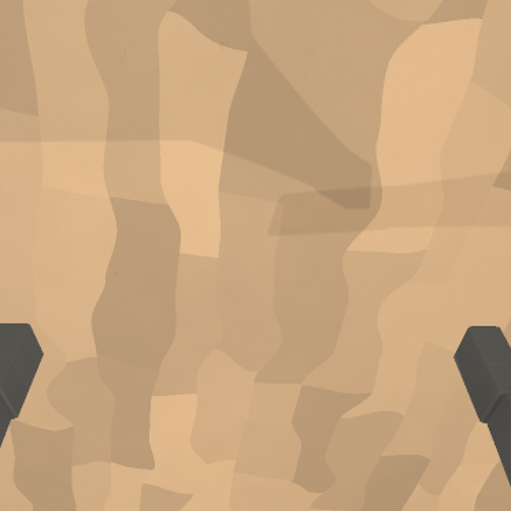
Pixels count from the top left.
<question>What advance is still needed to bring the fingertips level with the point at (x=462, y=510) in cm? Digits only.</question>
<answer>1.9</answer>
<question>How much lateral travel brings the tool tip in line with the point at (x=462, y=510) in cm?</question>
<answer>11.2 to the right</answer>
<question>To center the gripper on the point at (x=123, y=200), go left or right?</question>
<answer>left</answer>
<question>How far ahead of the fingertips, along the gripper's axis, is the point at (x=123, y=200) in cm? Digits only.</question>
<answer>4.8</answer>
